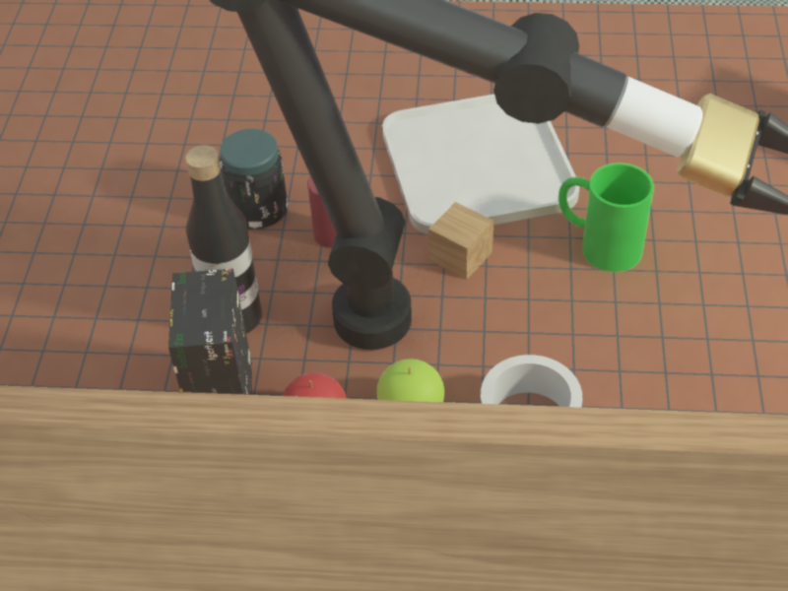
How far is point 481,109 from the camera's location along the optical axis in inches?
60.23

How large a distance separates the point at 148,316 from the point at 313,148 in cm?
33.3

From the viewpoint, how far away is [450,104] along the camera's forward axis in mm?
1522

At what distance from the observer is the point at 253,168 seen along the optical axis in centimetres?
134.0

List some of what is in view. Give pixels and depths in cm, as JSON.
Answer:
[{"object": "jar", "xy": [254, 176], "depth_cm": 135.0}, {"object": "box", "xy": [209, 334], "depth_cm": 112.1}]

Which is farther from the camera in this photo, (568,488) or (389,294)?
(389,294)

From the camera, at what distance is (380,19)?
999 millimetres

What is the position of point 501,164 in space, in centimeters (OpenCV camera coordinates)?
(12.7, -15.5, 146.6)

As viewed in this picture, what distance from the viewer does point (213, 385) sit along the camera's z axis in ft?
3.81

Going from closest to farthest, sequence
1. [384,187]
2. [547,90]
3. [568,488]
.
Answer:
[568,488]
[547,90]
[384,187]

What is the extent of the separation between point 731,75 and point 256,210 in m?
0.63

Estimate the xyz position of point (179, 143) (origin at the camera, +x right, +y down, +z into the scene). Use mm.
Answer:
(-260, -185, 1513)

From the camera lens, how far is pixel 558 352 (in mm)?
1284

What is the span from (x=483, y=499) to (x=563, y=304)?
79.5 centimetres

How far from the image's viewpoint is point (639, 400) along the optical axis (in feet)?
4.07

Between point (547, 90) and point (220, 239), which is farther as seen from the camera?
point (220, 239)

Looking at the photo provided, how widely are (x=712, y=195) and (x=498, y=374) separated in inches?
15.39

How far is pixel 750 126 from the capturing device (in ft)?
3.43
